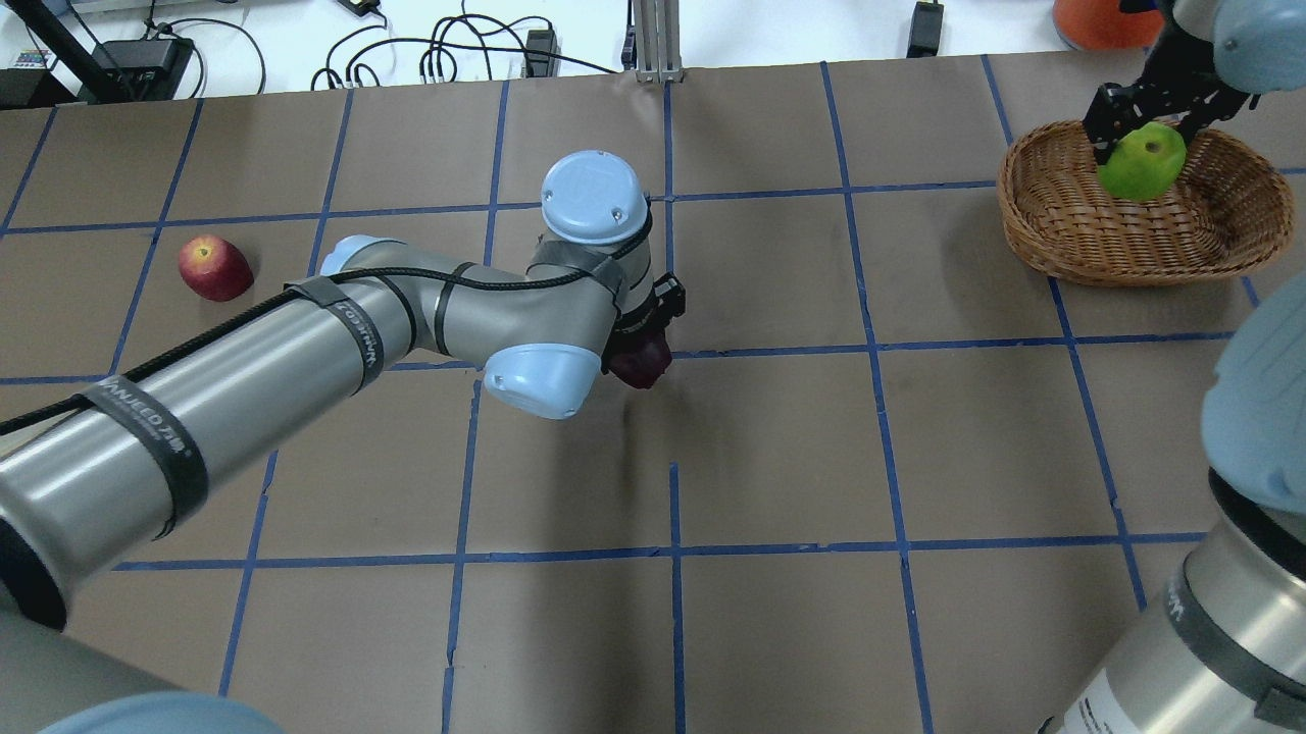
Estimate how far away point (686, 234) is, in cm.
95.3
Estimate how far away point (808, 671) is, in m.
0.729
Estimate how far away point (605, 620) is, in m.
0.762
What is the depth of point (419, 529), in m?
0.808
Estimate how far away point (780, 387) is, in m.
0.861
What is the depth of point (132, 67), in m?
1.227
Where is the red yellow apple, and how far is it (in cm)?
(215, 269), 90.8 cm
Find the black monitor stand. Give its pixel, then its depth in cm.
(132, 69), 122.7 cm
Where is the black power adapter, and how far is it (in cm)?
(926, 24), 115.8 cm
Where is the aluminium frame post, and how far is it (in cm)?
(658, 54), 102.2 cm
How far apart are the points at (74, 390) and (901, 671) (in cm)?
104.6
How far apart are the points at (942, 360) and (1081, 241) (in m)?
0.246
